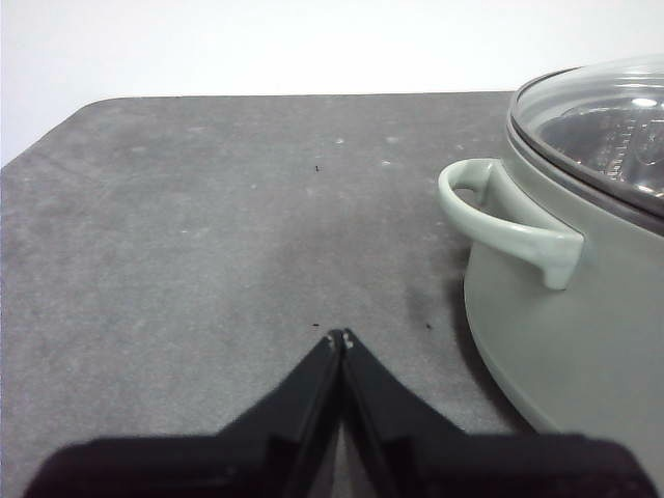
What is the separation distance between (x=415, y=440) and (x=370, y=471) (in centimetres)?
3.0

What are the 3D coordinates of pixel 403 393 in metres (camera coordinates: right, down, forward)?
(0.012, 0.028, 0.093)

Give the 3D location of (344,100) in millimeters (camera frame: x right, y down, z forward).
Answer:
(8, -225, 707)

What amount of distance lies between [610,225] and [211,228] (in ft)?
1.044

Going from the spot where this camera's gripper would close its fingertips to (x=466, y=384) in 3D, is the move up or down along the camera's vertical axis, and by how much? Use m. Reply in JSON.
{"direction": "down", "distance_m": 0.049}

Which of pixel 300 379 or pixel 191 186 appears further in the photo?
pixel 191 186

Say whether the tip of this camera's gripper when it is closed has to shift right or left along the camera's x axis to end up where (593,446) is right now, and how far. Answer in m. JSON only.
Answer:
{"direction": "right", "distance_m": 0.030}

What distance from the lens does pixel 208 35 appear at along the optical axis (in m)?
0.682

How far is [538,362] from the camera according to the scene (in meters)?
0.206

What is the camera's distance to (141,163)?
52.0cm

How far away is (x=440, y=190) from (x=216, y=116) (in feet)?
1.722

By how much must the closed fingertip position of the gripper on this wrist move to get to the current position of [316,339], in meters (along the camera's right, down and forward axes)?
(-0.014, 0.029, 0.161)

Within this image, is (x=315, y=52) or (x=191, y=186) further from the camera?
(x=315, y=52)

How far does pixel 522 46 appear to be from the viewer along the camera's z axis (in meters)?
0.711

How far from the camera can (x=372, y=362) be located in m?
0.108

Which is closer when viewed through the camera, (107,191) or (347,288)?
(347,288)

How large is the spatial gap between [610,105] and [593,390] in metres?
0.180

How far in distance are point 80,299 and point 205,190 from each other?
0.569ft

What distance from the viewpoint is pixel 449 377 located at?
0.269 m

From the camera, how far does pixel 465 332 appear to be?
29.9cm

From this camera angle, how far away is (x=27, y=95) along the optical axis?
27.90 inches

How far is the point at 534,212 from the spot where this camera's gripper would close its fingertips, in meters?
0.103

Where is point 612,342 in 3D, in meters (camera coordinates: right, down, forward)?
(0.099, 0.034, 0.171)

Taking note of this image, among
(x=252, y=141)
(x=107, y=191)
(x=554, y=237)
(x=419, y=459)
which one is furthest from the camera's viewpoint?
(x=252, y=141)

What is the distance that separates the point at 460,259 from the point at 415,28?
1.527 ft

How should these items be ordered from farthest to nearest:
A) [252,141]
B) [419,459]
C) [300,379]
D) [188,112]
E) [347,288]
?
[188,112] > [252,141] > [347,288] > [300,379] > [419,459]

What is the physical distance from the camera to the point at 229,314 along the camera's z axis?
1.029 feet
